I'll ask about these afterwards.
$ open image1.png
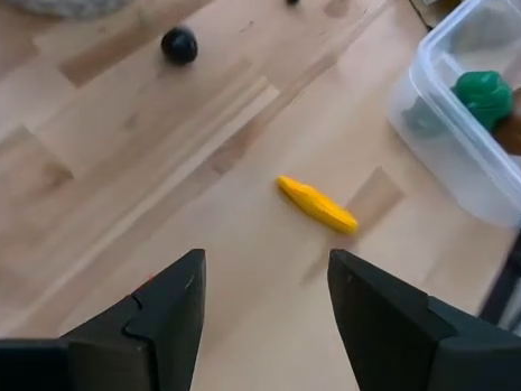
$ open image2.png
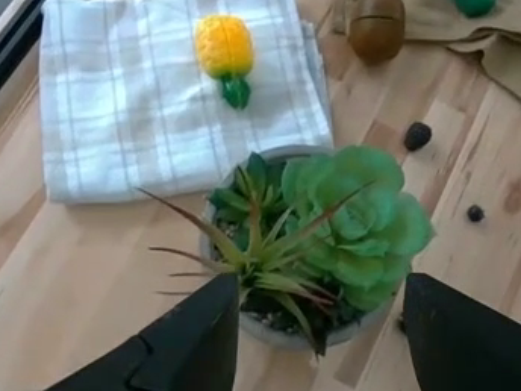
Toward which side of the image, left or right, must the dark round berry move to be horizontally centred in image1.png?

right

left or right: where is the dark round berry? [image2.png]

right

